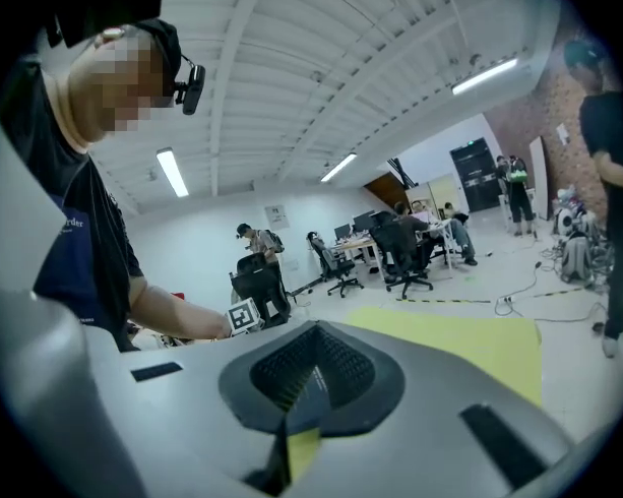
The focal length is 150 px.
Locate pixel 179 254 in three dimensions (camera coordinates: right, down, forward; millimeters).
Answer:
(-2688, 112, 2578)

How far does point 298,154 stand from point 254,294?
2.635 m

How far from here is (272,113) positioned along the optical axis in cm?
171.5

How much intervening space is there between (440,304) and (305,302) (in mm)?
2222

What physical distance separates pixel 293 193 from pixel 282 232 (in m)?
1.159

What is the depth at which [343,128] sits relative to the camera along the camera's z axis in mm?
2483

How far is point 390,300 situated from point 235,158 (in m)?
3.459

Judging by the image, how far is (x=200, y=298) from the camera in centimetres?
265.0

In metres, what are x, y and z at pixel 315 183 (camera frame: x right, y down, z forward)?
(0.117, -1.988, 4.437)

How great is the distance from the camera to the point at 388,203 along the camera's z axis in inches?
213.81

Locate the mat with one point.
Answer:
(466, 344)

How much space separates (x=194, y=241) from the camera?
2.769 meters

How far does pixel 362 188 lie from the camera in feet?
17.856

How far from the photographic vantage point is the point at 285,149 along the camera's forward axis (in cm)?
271.1

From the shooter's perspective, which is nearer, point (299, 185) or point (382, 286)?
point (382, 286)

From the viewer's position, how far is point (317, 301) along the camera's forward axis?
8.991ft

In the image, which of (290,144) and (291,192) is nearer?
(290,144)

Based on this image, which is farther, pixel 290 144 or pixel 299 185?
pixel 299 185
